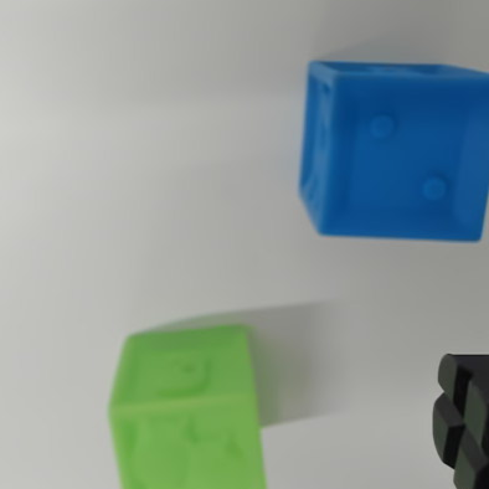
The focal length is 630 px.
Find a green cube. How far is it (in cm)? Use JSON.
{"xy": [184, 401], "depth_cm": 22.6}
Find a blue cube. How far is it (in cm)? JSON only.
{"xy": [399, 137], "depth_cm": 19.9}
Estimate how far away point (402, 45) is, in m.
0.242
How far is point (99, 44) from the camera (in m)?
0.243
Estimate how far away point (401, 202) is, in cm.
20.4
